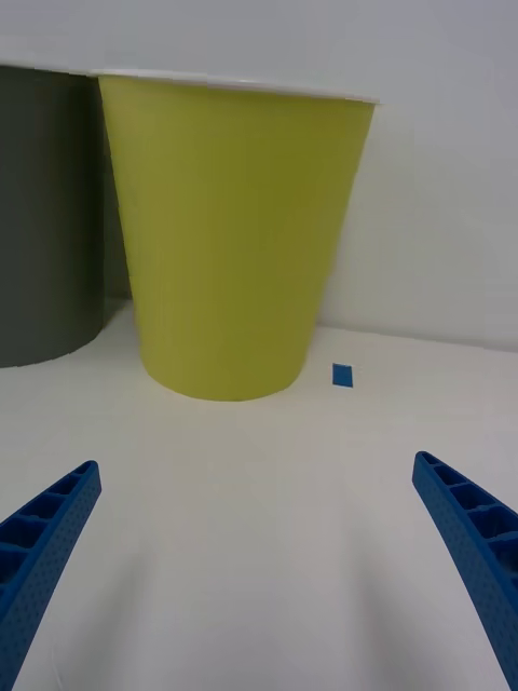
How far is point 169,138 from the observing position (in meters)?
0.245

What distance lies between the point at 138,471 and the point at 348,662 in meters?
0.161

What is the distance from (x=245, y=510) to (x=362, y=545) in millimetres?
71

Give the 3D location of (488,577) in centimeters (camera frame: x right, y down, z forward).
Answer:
(5.3, 5.2, 9.4)

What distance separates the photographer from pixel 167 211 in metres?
0.272

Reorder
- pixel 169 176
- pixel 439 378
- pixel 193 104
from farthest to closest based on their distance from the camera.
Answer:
pixel 439 378 > pixel 169 176 > pixel 193 104

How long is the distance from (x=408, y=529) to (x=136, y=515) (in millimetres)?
164

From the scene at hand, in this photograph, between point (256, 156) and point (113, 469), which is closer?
point (256, 156)

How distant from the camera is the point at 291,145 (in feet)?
0.813

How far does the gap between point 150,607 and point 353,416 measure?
213 mm

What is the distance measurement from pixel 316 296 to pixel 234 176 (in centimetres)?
13.2

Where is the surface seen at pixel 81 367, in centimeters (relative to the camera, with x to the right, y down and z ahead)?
(-15.5, 1.7, 37.9)

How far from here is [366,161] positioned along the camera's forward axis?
1.367 ft

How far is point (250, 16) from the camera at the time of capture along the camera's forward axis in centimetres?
37.2

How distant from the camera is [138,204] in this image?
283mm

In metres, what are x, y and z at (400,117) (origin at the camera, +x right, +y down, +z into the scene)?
(0.138, -0.218, 0.396)

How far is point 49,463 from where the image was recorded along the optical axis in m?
0.277

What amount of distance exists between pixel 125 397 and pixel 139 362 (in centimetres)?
5.8

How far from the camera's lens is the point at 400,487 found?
11.34 inches

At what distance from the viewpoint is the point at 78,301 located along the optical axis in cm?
38.3

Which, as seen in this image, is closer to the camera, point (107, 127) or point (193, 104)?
point (193, 104)

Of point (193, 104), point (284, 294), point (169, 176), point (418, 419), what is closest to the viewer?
point (193, 104)

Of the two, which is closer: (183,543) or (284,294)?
(183,543)
